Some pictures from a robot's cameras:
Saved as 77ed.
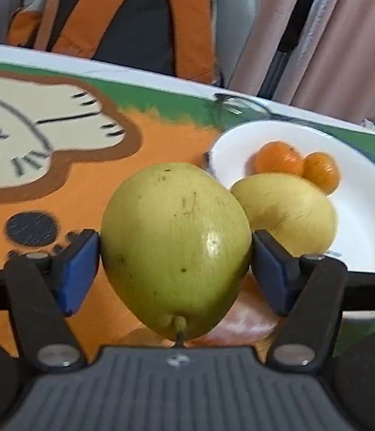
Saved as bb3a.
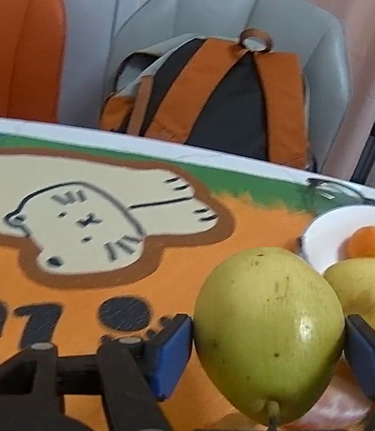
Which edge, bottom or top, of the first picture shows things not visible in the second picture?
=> bottom
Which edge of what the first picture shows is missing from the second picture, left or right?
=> right
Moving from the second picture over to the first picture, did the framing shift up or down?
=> down
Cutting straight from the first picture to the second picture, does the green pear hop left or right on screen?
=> right
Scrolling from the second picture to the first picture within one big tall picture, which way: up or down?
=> down
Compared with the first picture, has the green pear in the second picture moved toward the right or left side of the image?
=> right
